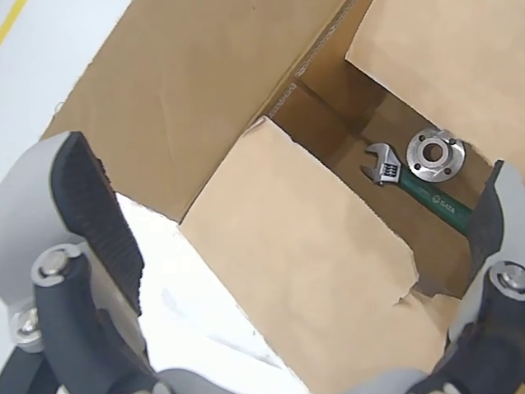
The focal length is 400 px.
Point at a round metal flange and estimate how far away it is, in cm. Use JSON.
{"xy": [432, 152], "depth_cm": 40.3}
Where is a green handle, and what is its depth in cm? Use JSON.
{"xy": [414, 187], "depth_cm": 39.9}
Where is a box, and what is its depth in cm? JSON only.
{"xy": [523, 87], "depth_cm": 25.3}
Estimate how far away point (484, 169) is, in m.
0.38
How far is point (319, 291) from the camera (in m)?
0.26
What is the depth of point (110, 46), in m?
0.27
